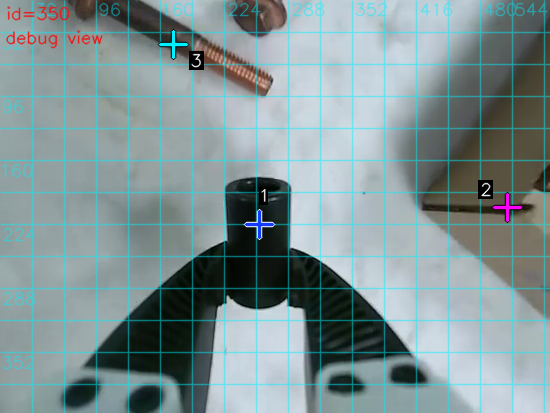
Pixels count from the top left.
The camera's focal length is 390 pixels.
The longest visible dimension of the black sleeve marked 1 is 41 millimeters.
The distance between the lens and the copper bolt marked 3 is 131 millimeters.
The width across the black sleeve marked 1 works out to 20 millimeters.
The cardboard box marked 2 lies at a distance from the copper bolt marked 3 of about 117 millimeters.
